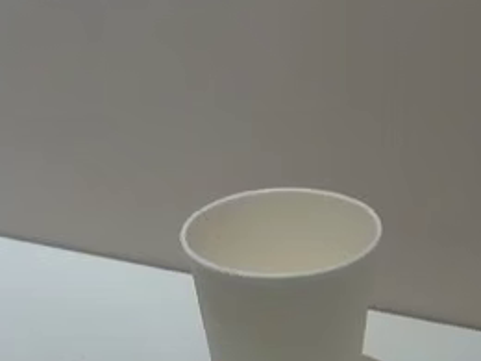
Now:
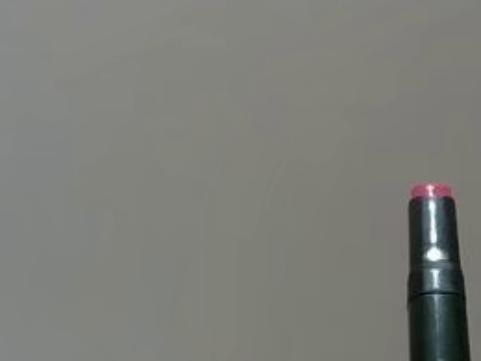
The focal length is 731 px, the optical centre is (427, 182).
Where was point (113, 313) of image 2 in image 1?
[123, 34]
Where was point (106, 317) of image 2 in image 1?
[118, 38]
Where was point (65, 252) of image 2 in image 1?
out of view
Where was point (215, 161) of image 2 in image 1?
out of view
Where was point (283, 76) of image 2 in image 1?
out of view
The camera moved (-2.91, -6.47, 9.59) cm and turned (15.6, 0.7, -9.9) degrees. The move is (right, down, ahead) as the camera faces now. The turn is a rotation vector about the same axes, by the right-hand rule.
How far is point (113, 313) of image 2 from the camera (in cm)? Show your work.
In image 1: (123, 34)
Lens distortion: small
Without the rotation = (123, 34) rotated by (-15.6, -0.7, 9.9) degrees = (133, 184)
Disparity in y = 184 − 313 = -129 px
Pixels from centre = 184 − 182 = 2 px
Depth = (focal length × move down − pixels from centre × move ahead) ÷ disparity = (731 × (-6.47) − 2 × 9.59) ÷ (-129) = (-4729.57 − 19.18) ÷ (-129) = -4748.75 ÷ (-129) = 36.8 cm
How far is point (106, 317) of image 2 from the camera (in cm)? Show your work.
In image 1: (118, 38)
Lens distortion: small
Without the rotation = (118, 38) rotated by (-15.6, -0.7, 9.9) degrees = (127, 187)
Disparity in y = 187 − 317 = -130 px
Pixels from centre = 187 − 182 = 5 px
Depth = (focal length × move down − pixels from centre × move ahead) ÷ disparity = (731 × (-6.47) − 5 × 9.59) ÷ (-130) = (-4729.57 − 47.95) ÷ (-130) = -4777.52 ÷ (-130) = 36.8 cm
